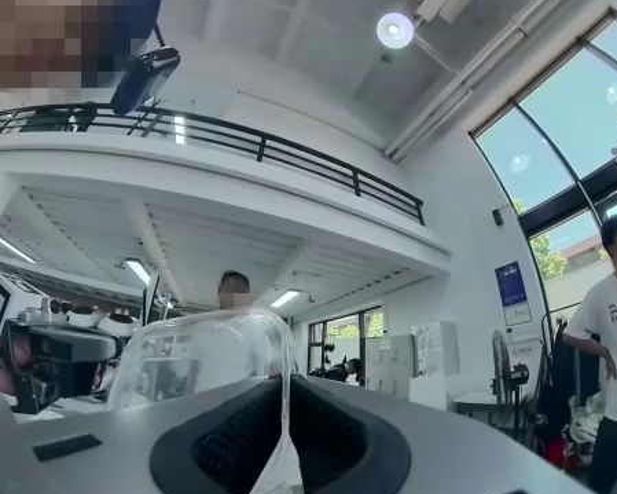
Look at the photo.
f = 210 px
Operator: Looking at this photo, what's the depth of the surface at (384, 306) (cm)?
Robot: 406.8 centimeters
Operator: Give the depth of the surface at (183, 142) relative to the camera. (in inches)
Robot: 87.5 inches
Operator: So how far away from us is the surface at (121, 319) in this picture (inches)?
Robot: 45.8 inches
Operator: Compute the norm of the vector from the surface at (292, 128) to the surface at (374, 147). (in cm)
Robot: 189.7 centimeters
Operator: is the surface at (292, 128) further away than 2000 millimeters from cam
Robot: yes
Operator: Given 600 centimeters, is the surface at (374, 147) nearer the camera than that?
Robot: yes
